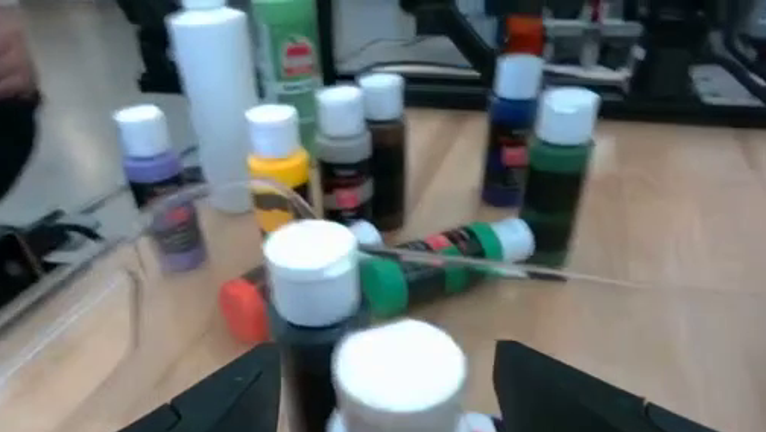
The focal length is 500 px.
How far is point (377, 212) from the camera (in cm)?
33.1
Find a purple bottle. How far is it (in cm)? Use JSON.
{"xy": [151, 165], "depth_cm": 28.2}
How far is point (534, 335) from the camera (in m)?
0.255
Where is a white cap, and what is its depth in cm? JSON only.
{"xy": [570, 104], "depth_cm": 24.8}
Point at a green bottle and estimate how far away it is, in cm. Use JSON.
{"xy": [291, 69], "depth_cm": 39.2}
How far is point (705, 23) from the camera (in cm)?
42.4
